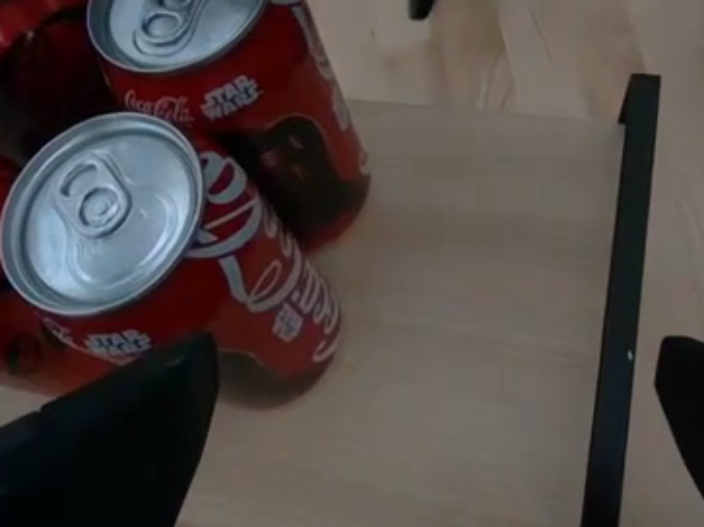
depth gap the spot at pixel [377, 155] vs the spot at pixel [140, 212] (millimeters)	134
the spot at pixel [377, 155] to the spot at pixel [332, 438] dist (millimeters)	126
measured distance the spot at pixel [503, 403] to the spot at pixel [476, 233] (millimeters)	72
